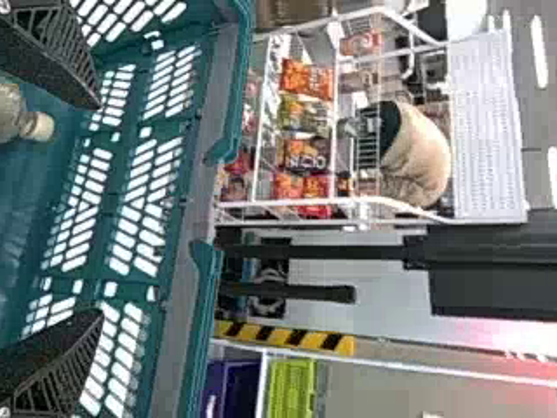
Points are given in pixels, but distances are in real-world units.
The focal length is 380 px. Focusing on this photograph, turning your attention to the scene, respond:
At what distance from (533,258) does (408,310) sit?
91.3 centimetres

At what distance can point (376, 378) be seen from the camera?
1.829m

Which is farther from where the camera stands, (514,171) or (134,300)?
(514,171)

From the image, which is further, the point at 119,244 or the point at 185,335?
the point at 119,244

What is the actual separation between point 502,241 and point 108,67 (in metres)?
1.145

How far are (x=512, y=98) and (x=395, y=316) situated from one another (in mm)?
1111

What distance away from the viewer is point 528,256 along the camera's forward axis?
1083 mm

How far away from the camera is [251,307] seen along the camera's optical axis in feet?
7.393

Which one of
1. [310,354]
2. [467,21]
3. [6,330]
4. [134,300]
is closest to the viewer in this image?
[134,300]

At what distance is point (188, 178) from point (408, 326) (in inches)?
70.51

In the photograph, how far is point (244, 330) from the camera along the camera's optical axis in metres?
2.204

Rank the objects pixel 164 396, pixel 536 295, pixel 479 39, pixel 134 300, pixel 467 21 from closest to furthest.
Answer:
pixel 164 396, pixel 134 300, pixel 536 295, pixel 479 39, pixel 467 21

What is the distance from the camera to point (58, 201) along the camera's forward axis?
438 millimetres

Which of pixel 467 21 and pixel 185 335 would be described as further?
pixel 467 21

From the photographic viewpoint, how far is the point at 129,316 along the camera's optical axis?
33.3 centimetres

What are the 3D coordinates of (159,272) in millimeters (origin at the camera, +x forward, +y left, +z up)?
(336, 108, -58)

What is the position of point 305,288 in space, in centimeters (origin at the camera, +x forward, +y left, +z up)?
(157.1, -10.8, -32.6)

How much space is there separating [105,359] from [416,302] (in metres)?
1.821

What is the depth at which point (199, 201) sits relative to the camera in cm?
34.3

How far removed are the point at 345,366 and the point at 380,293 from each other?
1.333 ft

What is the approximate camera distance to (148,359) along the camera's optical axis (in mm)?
310

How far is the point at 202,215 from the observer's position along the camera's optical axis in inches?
13.28

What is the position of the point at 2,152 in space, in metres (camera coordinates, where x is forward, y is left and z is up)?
(0.390, 0.301, 0.062)
